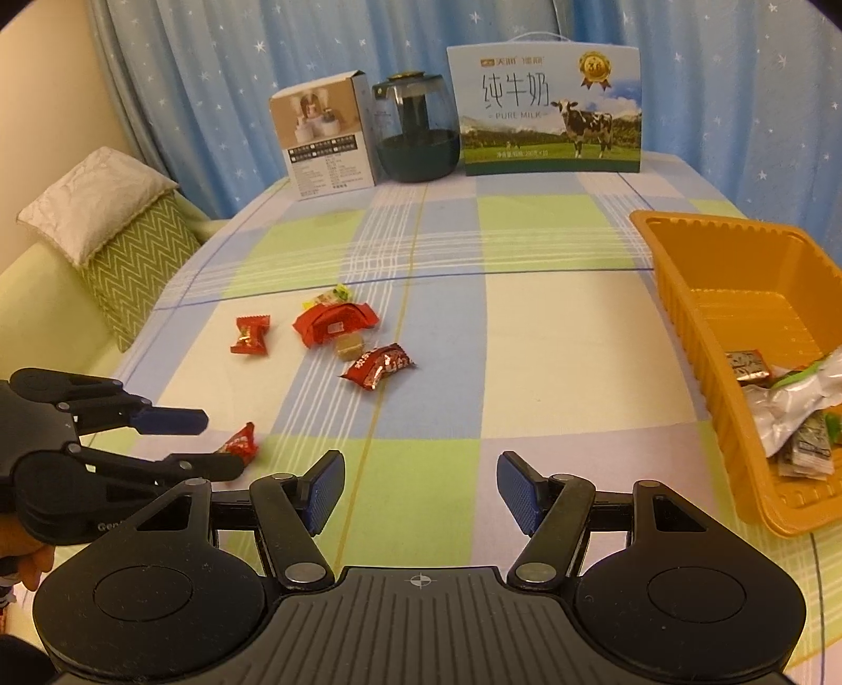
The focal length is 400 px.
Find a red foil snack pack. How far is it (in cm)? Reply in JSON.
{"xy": [387, 360], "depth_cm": 27.8}
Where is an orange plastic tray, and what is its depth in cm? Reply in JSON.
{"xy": [738, 284], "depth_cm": 27.5}
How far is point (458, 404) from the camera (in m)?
0.259
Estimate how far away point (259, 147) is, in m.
1.010
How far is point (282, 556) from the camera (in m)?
0.061
